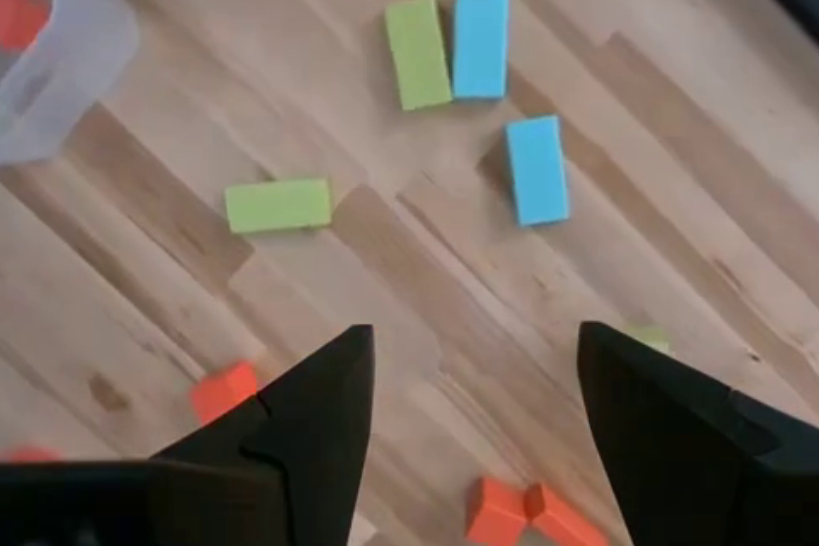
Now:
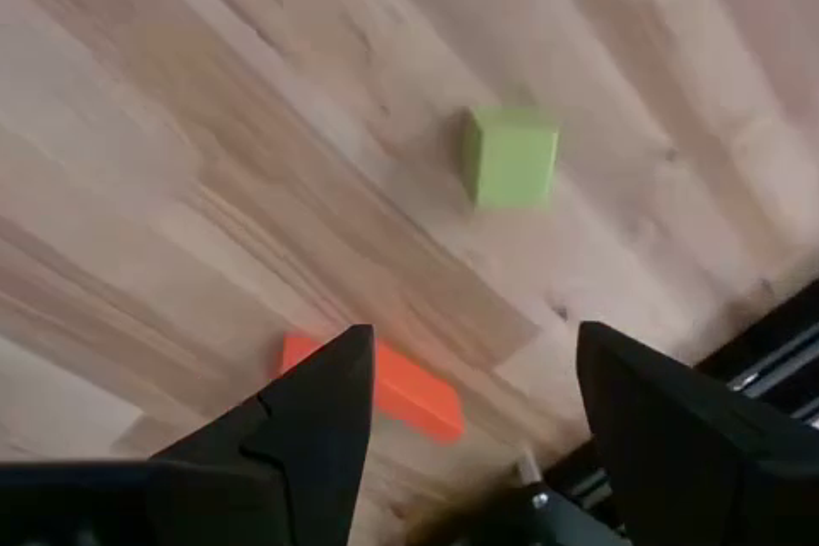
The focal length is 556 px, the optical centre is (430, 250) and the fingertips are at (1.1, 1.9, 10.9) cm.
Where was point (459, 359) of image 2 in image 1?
[604, 507]
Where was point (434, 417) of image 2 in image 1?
out of view
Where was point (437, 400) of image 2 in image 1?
[589, 536]
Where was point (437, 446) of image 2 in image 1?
out of view
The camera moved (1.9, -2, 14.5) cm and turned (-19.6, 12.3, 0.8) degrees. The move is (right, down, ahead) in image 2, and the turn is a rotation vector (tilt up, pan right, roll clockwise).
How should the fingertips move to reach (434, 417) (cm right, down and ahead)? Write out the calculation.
In image 1: out of view, so can't triangulate
Depth ≈ 26.2 cm
Right of the camera = (x - centre x) × depth / focal length = (434 - 430) × 26.2 / 556 = 0.2 cm
Down from the camera = (y - centre y) × depth / focal length = (417 - 250) × 26.2 / 556 = 7.9 cm
Offset = (right, down, depth) - fingertips = (0.2, 7.9, 26.2) - (1.1, 1.9, 10.9) = (-0.9, 6.0, 15.3) cm
Between the fingers? no
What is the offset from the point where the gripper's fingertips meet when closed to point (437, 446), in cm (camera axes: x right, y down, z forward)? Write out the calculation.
In image 1: out of view, so can't triangulate
Depth ≈ 31.6 cm
Right of the camera = (x - centre x) × depth / focal length = (437 - 430) × 31.6 / 556 = 0.4 cm
Down from the camera = (y - centre y) × depth / focal length = (446 - 250) × 31.6 / 556 = 11.1 cm
Offset = (right, down, depth) - fingertips = (0.4, 11.1, 31.6) - (1.1, 1.9, 10.9) = (-0.7, 9.2, 20.7) cm
Between the fingers? no
